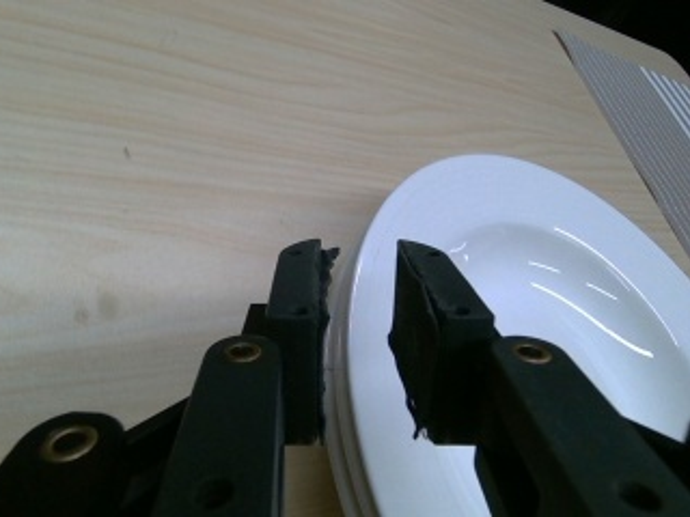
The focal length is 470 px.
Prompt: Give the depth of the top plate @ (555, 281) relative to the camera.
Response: roughly 0.231 meters

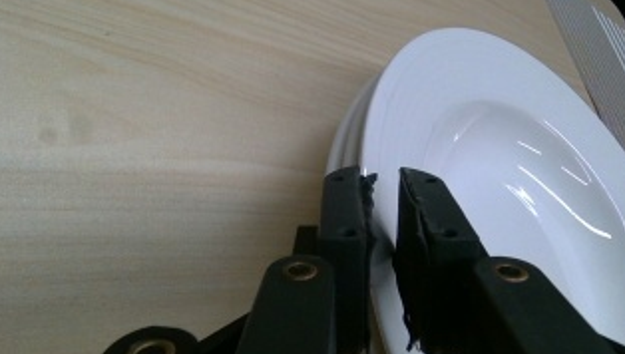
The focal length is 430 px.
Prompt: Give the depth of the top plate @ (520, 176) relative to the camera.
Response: roughly 0.212 meters

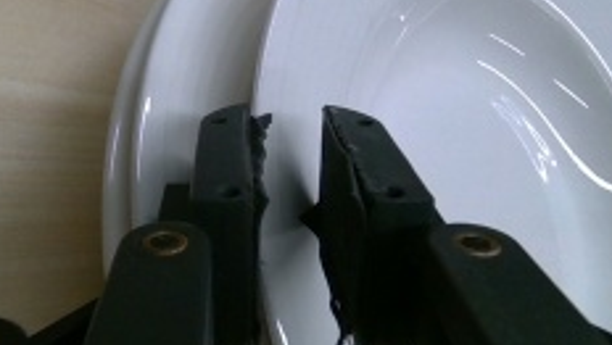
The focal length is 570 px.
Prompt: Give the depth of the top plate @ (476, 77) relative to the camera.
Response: roughly 0.210 meters

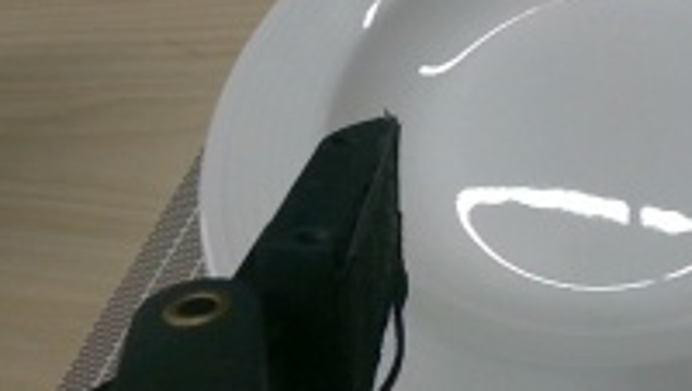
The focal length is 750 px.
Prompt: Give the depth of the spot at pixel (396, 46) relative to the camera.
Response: roughly 0.235 meters

